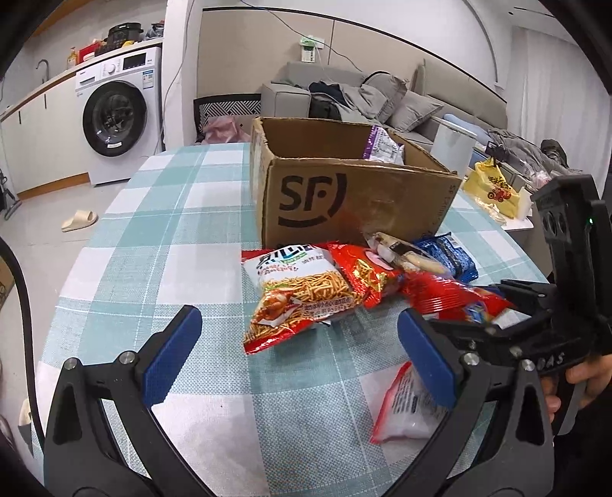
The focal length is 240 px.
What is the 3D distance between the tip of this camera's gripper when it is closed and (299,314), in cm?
4.2

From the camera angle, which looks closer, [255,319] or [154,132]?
[255,319]

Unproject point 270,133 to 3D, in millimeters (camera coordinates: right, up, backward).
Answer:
(-47, 170, -346)

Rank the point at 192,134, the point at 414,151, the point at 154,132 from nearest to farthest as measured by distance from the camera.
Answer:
the point at 414,151, the point at 154,132, the point at 192,134

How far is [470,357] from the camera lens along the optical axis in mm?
62

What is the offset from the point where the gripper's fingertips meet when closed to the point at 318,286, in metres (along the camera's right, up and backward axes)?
(0.014, 0.000, -0.041)

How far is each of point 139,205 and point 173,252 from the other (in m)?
0.15

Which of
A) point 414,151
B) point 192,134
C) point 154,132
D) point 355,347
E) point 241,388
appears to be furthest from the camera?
point 192,134

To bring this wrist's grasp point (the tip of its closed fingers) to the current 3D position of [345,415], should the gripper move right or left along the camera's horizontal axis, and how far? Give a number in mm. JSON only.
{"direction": "right", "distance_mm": 37}

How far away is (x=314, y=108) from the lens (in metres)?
1.46

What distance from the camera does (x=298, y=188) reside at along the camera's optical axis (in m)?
0.21

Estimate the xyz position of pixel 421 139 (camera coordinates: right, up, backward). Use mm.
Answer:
(1080, 897, -1762)

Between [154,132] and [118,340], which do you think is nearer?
[118,340]

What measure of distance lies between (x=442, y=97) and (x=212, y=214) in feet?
10.30

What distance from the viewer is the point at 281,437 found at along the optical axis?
13.2 centimetres

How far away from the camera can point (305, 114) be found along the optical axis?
4.567 feet

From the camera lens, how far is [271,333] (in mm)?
163

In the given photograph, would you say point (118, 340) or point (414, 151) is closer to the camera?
point (118, 340)

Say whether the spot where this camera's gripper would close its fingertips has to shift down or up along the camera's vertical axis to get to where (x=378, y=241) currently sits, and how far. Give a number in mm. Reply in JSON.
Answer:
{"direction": "up", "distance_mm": 33}

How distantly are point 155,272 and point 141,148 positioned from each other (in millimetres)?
1736

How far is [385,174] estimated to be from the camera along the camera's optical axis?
22.1 cm

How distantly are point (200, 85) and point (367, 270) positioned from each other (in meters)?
2.38

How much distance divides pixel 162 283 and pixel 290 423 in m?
0.19

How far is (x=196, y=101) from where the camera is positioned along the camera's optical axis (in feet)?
5.87

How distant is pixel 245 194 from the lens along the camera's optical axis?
0.39m

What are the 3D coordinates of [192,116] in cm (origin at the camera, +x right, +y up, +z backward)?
(-96.3, 110.5, -173.8)

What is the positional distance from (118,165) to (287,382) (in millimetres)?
2036
